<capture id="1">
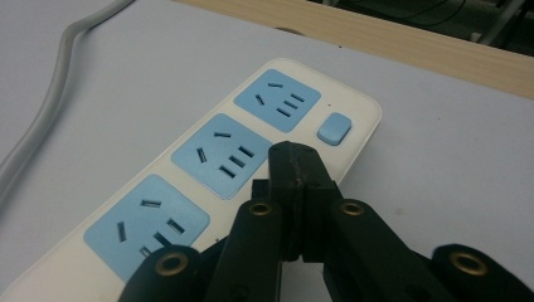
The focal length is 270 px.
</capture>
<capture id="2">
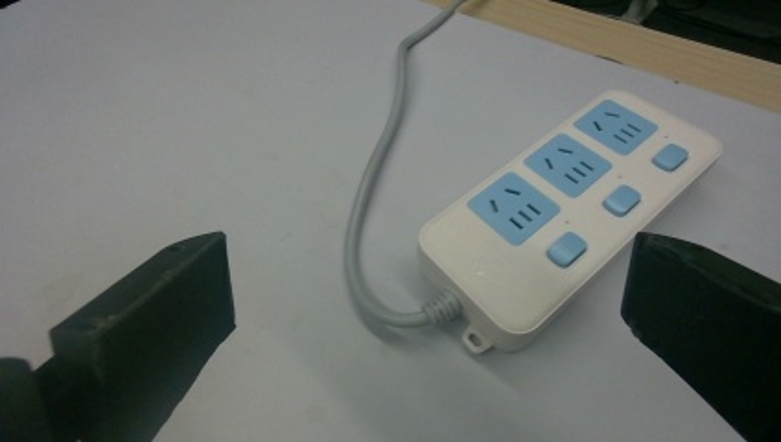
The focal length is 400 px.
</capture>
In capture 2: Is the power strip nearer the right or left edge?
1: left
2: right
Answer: 2: right
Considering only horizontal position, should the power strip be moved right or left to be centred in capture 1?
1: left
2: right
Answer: 2: right
